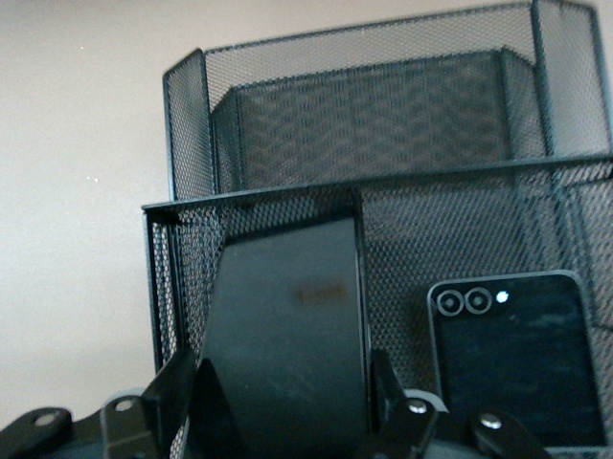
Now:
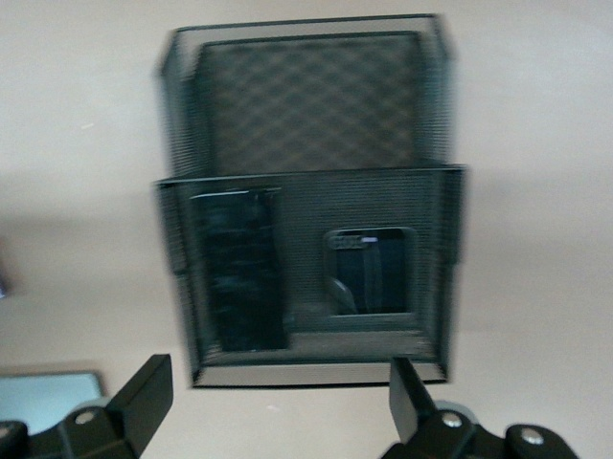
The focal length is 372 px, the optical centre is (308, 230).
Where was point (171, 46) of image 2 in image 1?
[189, 62]
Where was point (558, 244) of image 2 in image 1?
out of view
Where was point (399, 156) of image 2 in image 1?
[495, 203]
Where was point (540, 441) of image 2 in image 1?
on the gripper
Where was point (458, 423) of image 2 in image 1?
on the gripper
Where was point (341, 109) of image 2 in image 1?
[406, 148]
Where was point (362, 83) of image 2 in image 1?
[431, 115]
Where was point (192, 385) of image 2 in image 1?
out of view
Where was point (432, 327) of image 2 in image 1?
out of view
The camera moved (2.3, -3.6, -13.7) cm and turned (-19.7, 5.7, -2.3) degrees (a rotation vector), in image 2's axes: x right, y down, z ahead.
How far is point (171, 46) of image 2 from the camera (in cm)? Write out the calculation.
In image 1: (189, 62)
Lens distortion: small
Without the rotation = (189, 62) rotated by (19.7, -5.7, 2.3) degrees = (118, -151)
Shift in y = -151 - 46 = -197 px
Pixels from centre = -151 - 230 = -381 px
Depth = (focal length * move down - pixels from centre * move ahead) / shift = (372 * (-3.6) - (-381) * (-13.7)) / (-197) = (-1339.2 - 5219.7) / (-197) = -6558.9 / (-197) = 33.3 cm
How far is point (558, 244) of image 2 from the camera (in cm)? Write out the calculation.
In image 1: out of view, so can't triangulate
Depth by eye ~ 45.8 cm
